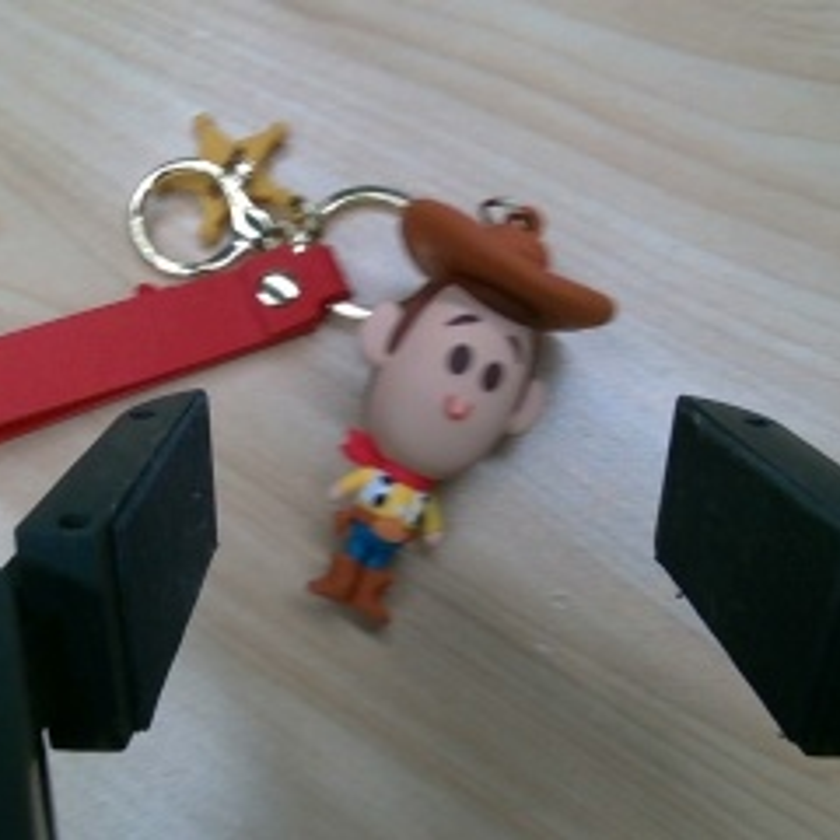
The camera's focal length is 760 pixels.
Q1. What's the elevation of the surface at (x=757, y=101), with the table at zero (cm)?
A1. Relative to the table, the height of the surface at (x=757, y=101) is 0.0 centimetres.

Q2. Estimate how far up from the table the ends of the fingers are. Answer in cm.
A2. The fingertips are 3.2 centimetres off the table.

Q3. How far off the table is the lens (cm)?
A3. The lens's height over the table is 14.1 centimetres.

